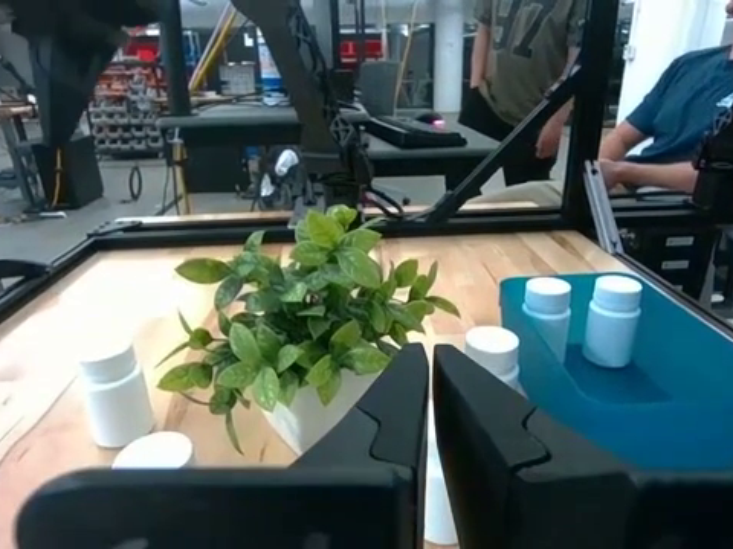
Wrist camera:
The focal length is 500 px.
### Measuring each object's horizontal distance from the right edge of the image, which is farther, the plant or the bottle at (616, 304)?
The plant.

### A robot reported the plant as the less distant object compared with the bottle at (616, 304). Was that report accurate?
Yes.

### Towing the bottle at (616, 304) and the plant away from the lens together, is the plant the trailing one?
Yes.

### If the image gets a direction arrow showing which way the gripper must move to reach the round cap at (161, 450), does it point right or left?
Left.

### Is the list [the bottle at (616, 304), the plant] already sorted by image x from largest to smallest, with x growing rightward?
Yes.

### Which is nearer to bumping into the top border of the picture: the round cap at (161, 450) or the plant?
The plant.

